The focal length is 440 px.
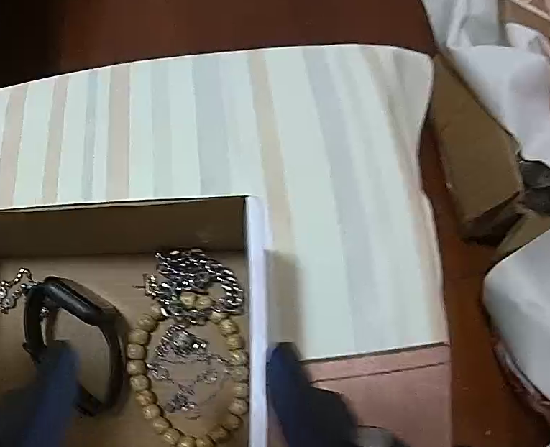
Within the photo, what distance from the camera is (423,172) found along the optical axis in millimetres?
765

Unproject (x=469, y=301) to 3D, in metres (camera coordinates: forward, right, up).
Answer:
(0.685, 0.332, -0.123)

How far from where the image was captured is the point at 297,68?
29.3cm

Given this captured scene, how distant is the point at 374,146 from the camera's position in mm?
273

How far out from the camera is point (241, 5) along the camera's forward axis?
906 mm

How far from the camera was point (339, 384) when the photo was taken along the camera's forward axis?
0.224m

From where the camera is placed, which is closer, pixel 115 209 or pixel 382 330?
pixel 115 209

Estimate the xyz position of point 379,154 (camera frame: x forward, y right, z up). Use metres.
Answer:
(0.271, 0.066, 0.043)

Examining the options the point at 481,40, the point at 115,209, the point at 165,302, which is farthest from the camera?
the point at 481,40

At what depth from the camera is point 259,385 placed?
155mm

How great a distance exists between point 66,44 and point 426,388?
38.52 inches

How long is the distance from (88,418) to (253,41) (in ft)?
2.684

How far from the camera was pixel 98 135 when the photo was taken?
272 millimetres

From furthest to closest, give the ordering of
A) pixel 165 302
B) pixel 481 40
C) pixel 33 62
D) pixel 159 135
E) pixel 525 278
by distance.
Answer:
pixel 33 62 > pixel 481 40 > pixel 525 278 > pixel 159 135 > pixel 165 302

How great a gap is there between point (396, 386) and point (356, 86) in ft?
0.622

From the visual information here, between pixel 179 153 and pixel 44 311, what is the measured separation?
126 millimetres

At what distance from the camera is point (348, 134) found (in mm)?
275

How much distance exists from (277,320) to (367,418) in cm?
7.3

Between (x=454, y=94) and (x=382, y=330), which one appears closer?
(x=382, y=330)

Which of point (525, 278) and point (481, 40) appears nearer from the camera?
point (525, 278)

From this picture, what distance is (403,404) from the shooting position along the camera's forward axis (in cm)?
22.1

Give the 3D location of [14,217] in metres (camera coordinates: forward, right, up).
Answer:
(0.184, -0.122, 0.004)

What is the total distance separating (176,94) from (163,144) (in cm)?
4.0
